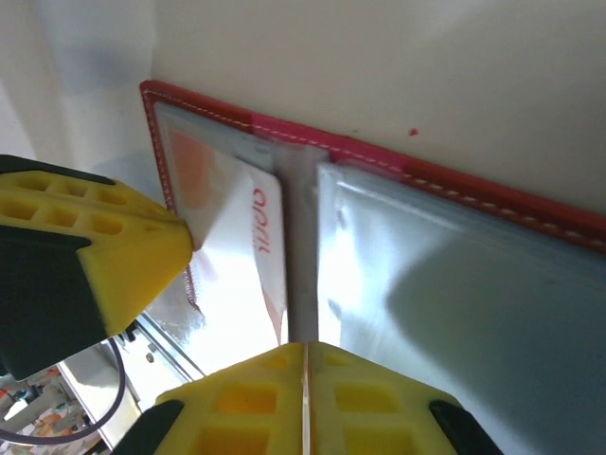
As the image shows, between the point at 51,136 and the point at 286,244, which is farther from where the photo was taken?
the point at 51,136

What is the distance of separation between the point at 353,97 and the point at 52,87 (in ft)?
0.675

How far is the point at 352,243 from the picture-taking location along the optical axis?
8.4cm

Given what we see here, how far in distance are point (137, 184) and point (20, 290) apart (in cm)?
8.2

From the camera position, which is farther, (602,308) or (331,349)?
(331,349)

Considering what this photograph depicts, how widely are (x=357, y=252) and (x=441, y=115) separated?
1.38 inches

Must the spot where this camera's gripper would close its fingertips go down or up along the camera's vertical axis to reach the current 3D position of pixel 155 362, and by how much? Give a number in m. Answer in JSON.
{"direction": "down", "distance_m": 0.092}

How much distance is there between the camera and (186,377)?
289 millimetres

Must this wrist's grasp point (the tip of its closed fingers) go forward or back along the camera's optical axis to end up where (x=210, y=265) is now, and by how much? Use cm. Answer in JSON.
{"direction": "forward", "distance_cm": 4.9}

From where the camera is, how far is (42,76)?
20.9 centimetres

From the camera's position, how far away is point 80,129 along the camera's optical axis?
0.659 feet

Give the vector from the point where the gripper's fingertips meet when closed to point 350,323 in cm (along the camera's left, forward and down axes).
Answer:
(-1.2, 0.4, -0.8)

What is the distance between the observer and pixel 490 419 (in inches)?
3.14

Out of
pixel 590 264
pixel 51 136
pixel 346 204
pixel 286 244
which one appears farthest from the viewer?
pixel 51 136

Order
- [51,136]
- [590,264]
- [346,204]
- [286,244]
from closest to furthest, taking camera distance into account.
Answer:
[590,264] → [346,204] → [286,244] → [51,136]

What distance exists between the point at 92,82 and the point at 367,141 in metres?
0.144

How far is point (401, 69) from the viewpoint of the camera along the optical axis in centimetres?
6.2

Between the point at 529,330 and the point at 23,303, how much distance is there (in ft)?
0.415

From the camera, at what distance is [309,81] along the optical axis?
0.077m

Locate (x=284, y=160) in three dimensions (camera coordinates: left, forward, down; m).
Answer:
(0.004, 0.088, -0.016)

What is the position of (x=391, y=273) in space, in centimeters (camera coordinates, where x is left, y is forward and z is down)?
(-1.9, 8.0, 1.0)

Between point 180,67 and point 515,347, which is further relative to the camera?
point 180,67

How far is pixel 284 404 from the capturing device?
63 millimetres

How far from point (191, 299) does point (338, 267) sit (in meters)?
0.114

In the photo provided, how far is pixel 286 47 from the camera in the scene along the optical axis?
0.077m

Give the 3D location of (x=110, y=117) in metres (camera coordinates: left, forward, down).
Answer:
(0.084, 0.163, -0.049)

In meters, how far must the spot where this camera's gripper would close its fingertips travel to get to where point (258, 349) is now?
0.061
